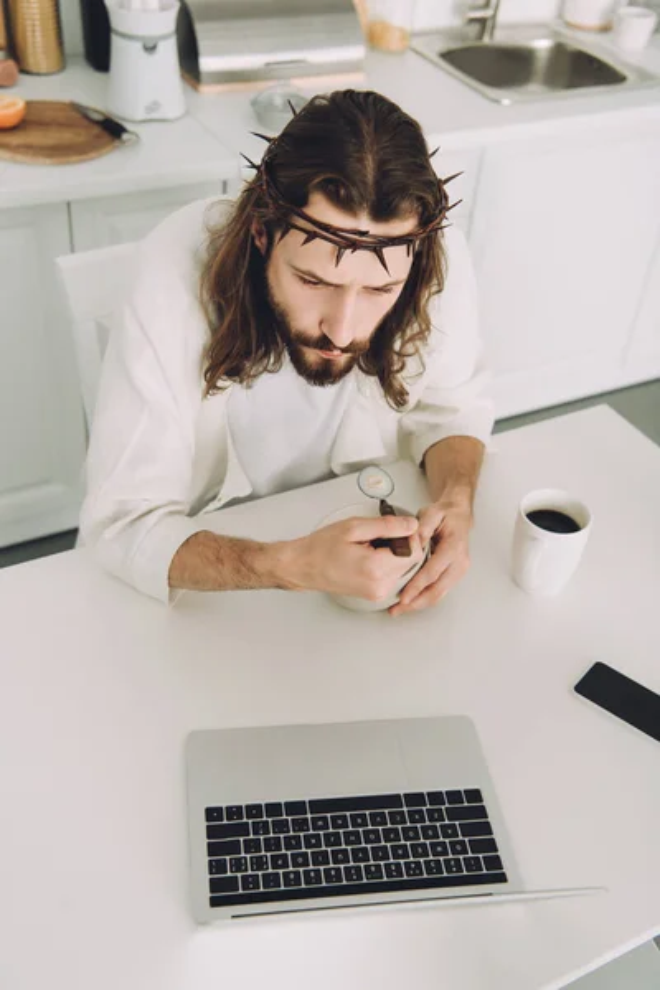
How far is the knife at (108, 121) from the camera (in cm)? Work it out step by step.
Edge pixels: (74, 101), (132, 141)
Actual size across the line of sight ≈ 13.9 cm
Apparent size = √((132 - 74)² + (141 - 101)²) = 70 px
Focal length ≈ 940 px
Depth = focal length × actual size / apparent size = 940 × 13.9 / 70 = 186.7 cm
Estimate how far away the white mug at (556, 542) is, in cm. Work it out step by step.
Edge pixels: (549, 488), (549, 596)
Actual size across the line of sight ≈ 13.3 cm
Apparent size = 596 - 488 = 108 px
Depth = focal length × actual size / apparent size = 940 × 13.3 / 108 = 115.8 cm
